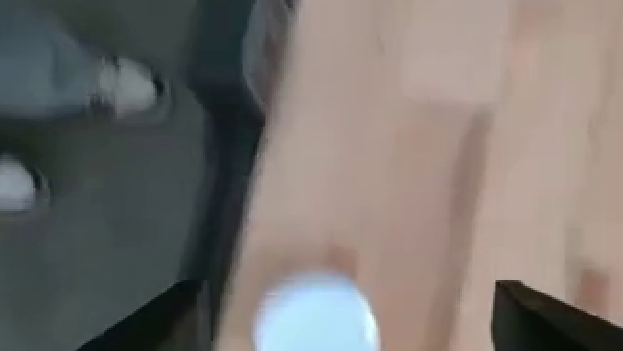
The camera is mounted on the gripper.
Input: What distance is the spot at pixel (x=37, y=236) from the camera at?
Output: 45.4 in
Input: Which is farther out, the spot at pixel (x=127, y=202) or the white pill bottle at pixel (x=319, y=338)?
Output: the spot at pixel (x=127, y=202)
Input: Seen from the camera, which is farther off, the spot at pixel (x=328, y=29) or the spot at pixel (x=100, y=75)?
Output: the spot at pixel (x=100, y=75)
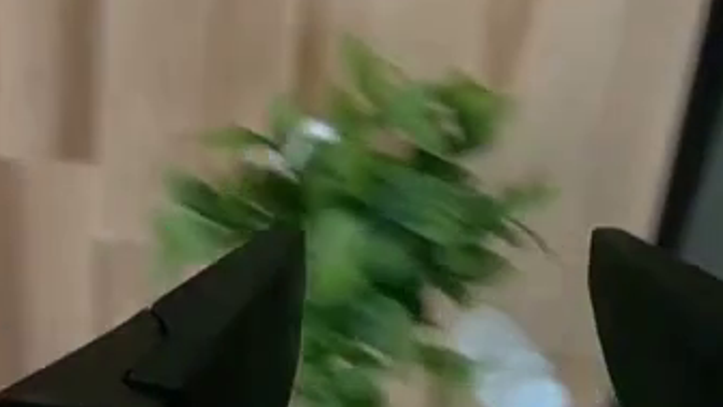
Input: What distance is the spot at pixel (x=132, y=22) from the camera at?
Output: 12.4 in
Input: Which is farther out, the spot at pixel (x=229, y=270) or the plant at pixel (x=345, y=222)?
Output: the plant at pixel (x=345, y=222)
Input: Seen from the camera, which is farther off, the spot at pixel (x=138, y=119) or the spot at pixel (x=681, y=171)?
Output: the spot at pixel (x=681, y=171)
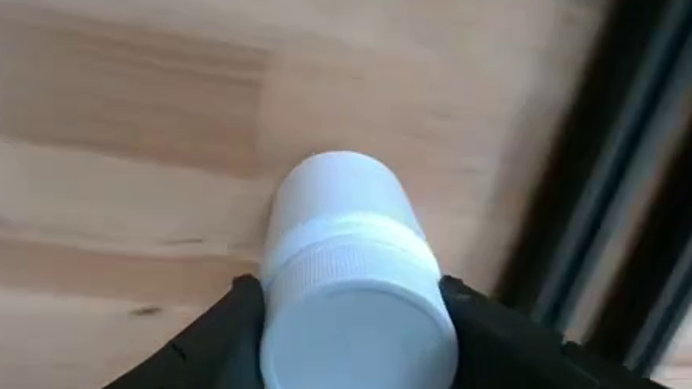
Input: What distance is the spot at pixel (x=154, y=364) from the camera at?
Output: 2.6 in
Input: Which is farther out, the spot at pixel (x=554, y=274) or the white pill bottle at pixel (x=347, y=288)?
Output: the spot at pixel (x=554, y=274)
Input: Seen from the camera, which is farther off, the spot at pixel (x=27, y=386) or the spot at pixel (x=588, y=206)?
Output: the spot at pixel (x=588, y=206)
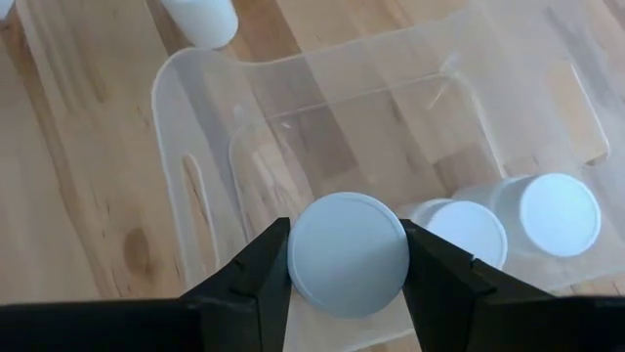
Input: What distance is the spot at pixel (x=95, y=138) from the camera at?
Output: 8.6 in
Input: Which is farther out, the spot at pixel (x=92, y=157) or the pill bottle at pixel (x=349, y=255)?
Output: the spot at pixel (x=92, y=157)
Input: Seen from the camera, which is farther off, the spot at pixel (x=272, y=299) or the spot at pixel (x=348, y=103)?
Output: the spot at pixel (x=348, y=103)
